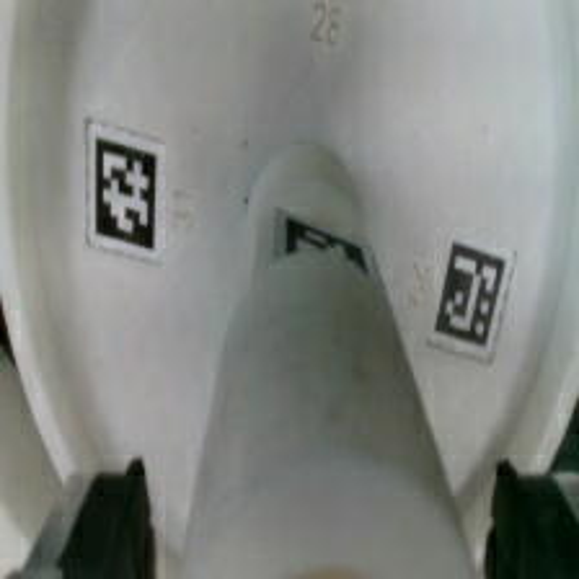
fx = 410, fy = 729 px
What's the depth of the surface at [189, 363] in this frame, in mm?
153 mm

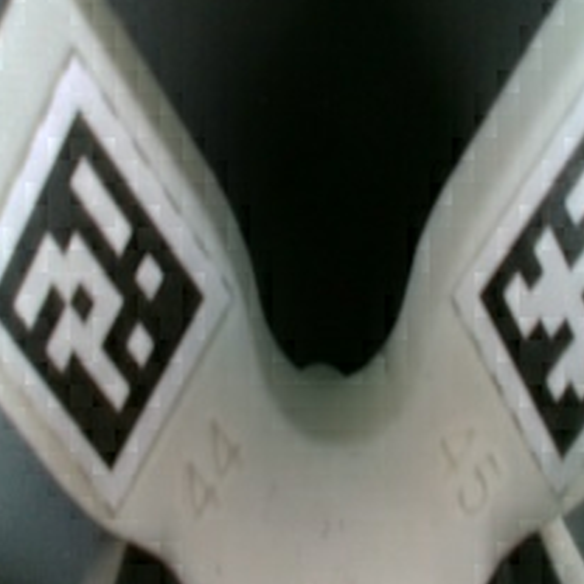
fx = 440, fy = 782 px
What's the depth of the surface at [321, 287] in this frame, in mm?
100 mm

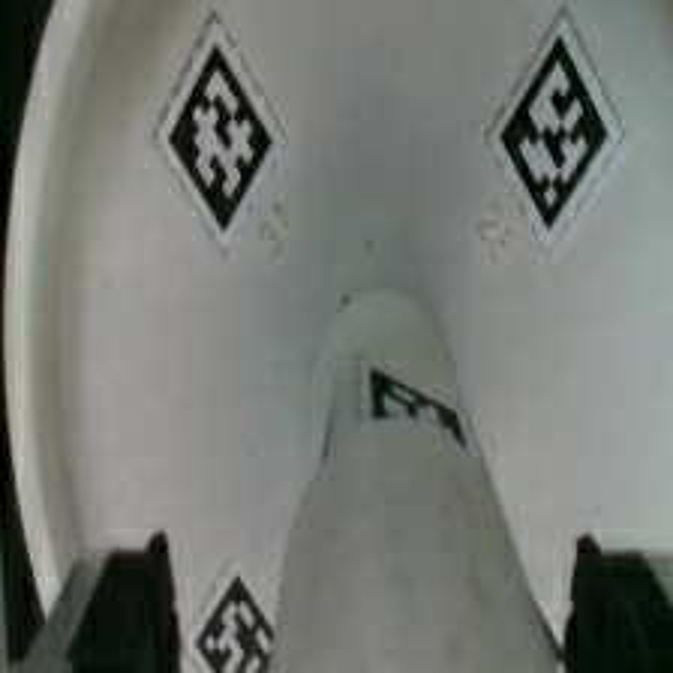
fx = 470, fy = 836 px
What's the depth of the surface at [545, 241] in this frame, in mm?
128 mm

